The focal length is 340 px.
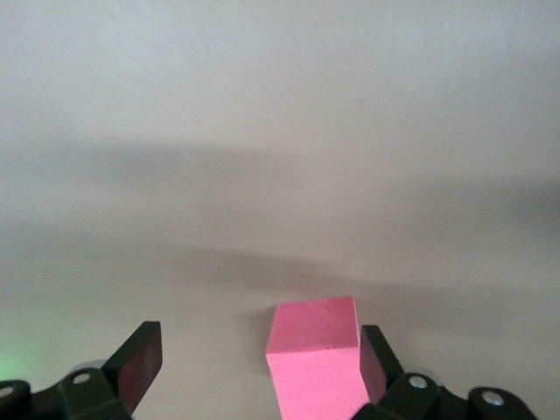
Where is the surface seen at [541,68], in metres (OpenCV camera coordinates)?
(0.150, -0.084, 0.195)

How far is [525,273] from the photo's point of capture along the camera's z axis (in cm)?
23.3

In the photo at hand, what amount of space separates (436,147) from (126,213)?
231 mm

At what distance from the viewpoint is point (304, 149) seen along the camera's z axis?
0.756 ft

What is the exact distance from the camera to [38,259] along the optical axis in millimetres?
293

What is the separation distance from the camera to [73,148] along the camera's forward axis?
0.257 metres

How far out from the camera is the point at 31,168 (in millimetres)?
267

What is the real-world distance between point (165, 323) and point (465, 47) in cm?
30.0

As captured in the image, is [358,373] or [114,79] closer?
[358,373]

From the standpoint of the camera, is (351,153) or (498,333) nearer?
(351,153)

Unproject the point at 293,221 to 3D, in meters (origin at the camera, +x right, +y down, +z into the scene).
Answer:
(0.008, 0.006, 0.248)

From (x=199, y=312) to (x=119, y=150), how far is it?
0.474ft

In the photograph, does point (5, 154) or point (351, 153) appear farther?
point (5, 154)

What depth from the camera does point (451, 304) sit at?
249mm

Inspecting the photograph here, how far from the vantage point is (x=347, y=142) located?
22.4cm

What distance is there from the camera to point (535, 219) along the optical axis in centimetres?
22.0

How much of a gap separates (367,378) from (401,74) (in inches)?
6.78
